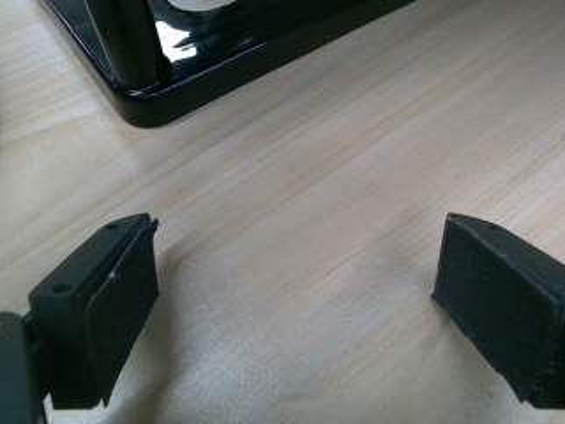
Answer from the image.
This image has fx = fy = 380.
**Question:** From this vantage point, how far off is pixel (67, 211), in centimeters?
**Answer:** 11.2 centimetres.

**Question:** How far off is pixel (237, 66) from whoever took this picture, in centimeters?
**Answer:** 13.2 centimetres.

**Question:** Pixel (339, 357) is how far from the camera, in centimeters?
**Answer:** 9.7 centimetres.

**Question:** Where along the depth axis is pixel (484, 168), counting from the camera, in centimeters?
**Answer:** 12.8 centimetres.

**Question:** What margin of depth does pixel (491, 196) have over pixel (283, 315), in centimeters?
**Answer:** 2.1 centimetres.

